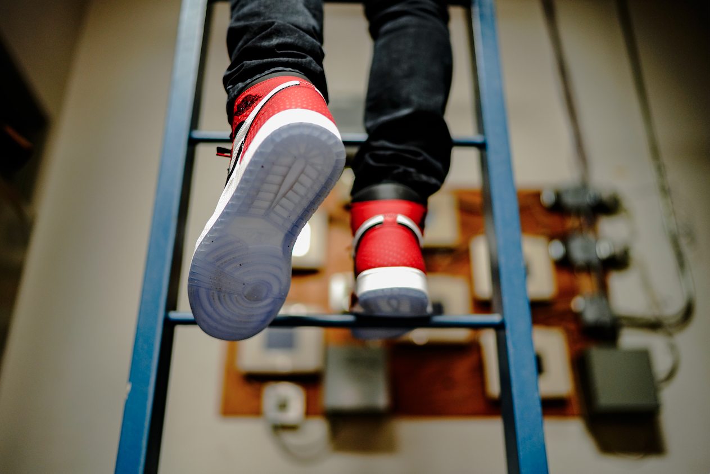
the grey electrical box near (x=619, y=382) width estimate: 22 centimetres
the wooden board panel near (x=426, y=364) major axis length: 95 centimetres
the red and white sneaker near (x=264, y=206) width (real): 9 centimetres
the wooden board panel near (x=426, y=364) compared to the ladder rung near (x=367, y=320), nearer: the ladder rung
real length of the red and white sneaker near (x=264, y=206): 29 centimetres
